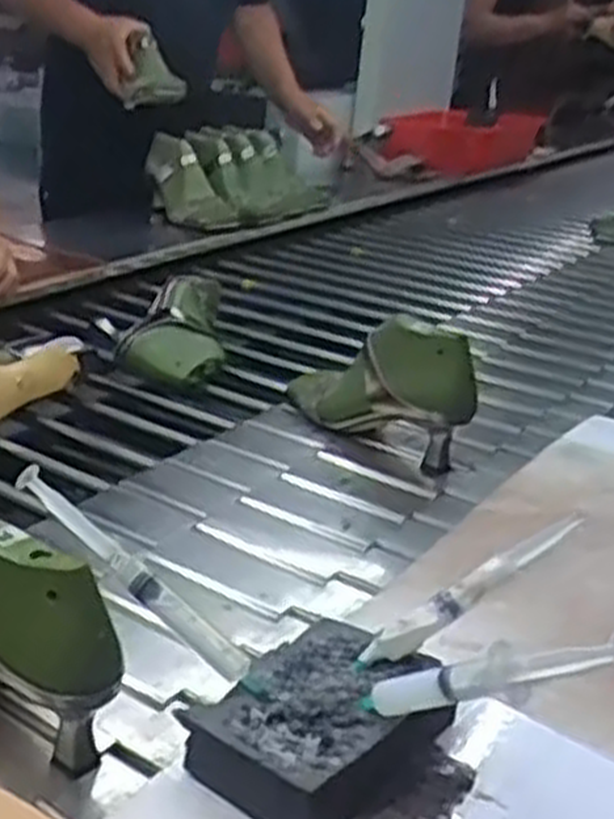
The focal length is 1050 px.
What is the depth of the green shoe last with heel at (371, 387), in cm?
102.0
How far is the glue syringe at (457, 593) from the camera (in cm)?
55.3
